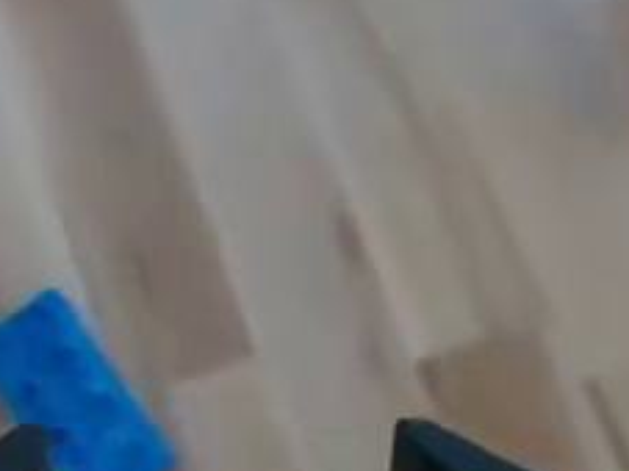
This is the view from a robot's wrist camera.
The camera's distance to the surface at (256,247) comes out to 293 millimetres.
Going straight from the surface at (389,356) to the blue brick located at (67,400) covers 100 millimetres.
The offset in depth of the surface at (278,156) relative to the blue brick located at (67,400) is 49 millimetres.
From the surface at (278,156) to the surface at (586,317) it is 108 millimetres.
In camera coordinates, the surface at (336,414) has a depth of 279 millimetres.
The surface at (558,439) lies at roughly 282 millimetres from the camera.
